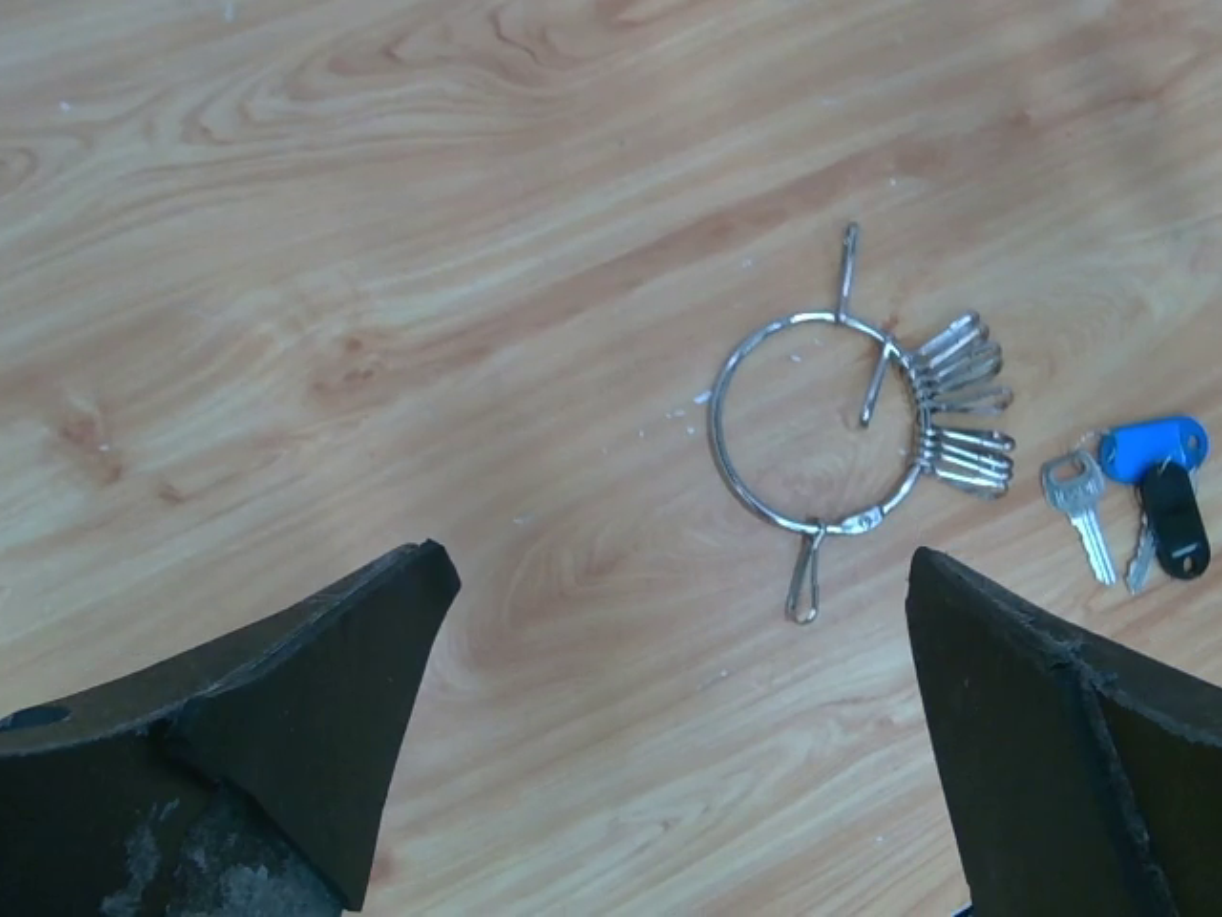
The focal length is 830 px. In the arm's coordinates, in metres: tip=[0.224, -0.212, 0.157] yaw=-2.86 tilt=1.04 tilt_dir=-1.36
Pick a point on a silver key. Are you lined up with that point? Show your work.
Silver key: at (1074, 478)
Spot straight below the gripper: (618, 574)
Gap right in the image: about 0.178 m
Gap up in the image: about 0.039 m
Image right, in the arm's axes = (cos(yaw), sin(yaw)) = (cos(-2.86), sin(-2.86)) = (-0.961, -0.278)
Image up, in the arm's axes = (-sin(yaw), cos(yaw)) = (0.278, -0.961)
Move = gap right * image right + gap up * image up = 0.178 * (-0.961, -0.278) + 0.039 * (0.278, -0.961) = (-0.160, -0.087) m
Goal = tip + move = (0.224, -0.212) + (-0.160, -0.087) = (0.064, -0.299) m
Length of the move = sqrt((-0.160)^2 + (-0.087)^2) = 0.182 m
Lined up (within 0.02 m)? 0.182 >= 0.02, so no
